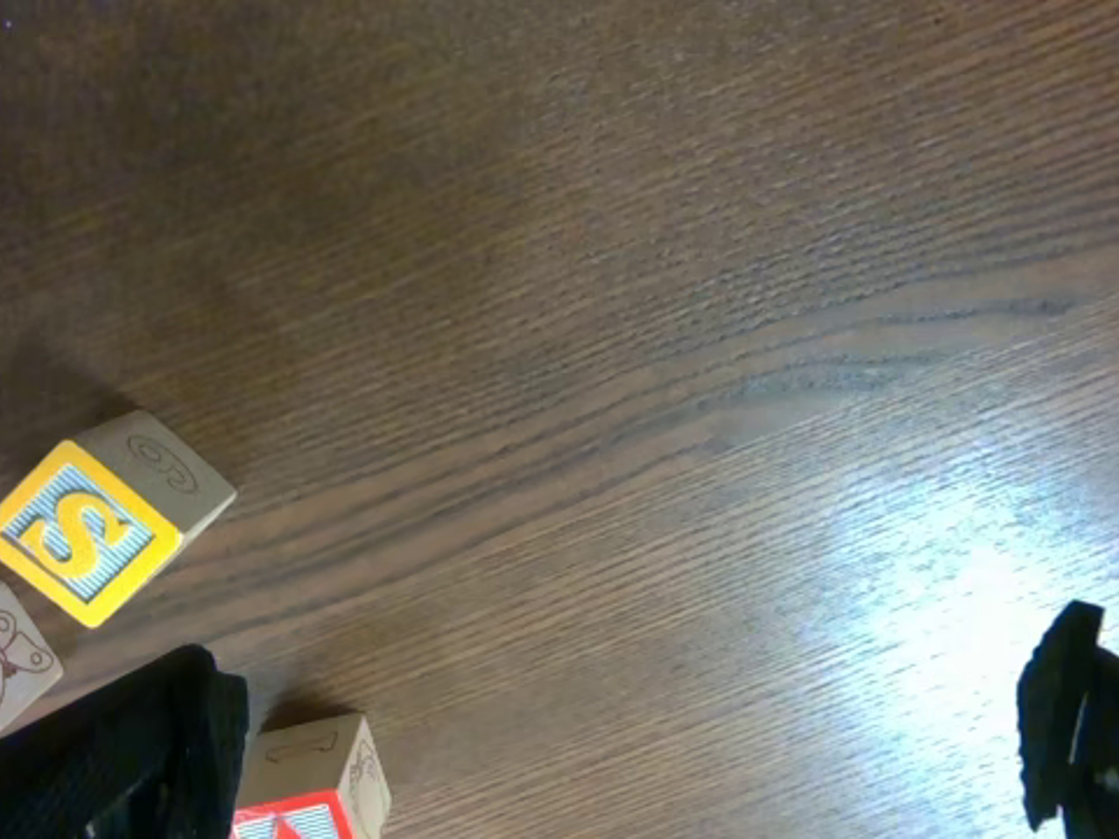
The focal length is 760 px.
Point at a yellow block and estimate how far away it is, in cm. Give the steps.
Pixel: (73, 532)
Edge pixels: (20, 485), (138, 588)
Size in pixels = √((138 − 20)² + (588 − 485)²) = 157 px
Actual size ≈ 3.1 cm
Distance = focal length × actual size ÷ size in pixels = 760 × 3.1 ÷ 157 = 15.0 cm
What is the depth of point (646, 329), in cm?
18.6
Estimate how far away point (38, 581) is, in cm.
15.5
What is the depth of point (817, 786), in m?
0.219
